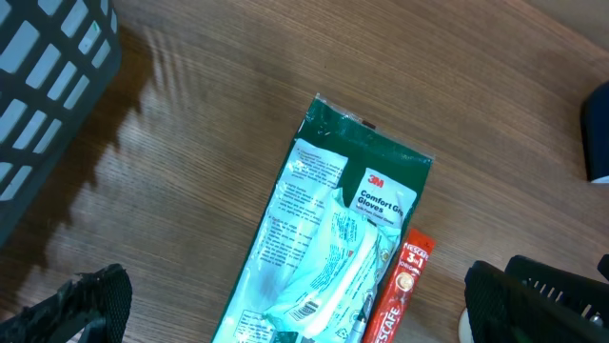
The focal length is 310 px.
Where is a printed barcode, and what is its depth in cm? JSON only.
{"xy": [307, 310], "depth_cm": 24.0}
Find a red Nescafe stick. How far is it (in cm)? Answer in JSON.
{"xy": [383, 324], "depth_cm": 28.4}
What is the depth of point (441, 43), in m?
0.352
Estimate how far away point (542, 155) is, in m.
0.360
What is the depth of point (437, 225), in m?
0.321
